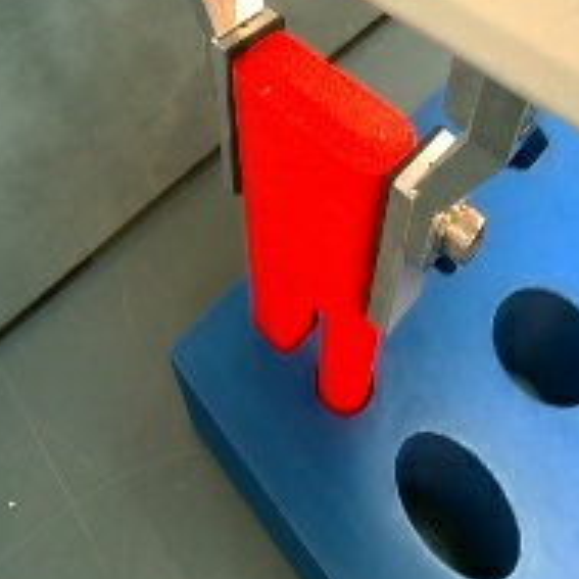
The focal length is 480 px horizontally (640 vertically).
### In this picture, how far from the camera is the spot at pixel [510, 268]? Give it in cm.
21.0 cm.

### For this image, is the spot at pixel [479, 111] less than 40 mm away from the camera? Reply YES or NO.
NO.

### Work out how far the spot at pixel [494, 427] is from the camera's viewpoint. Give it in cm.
17.5 cm.

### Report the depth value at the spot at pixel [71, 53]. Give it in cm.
27.6 cm.

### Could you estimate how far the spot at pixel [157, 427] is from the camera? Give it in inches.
9.3 in.

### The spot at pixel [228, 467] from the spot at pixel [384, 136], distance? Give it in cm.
13.5 cm.

